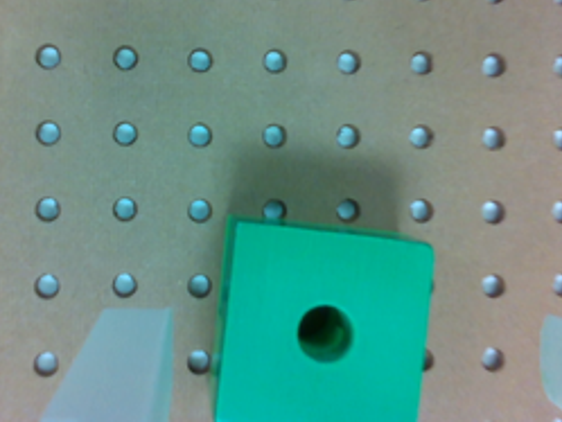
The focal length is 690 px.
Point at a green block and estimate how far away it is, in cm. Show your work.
Pixel: (341, 355)
Edge pixels: (220, 318), (424, 338)
Size in pixels = √((424 − 220)² + (338 − 318)²) = 205 px
Real size ≈ 6.1 cm
Depth = focal length × real size / size in pixels = 690 × 6.1 / 205 = 20.5 cm
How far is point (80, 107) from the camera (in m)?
0.229
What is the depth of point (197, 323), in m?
0.232
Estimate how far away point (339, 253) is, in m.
0.204
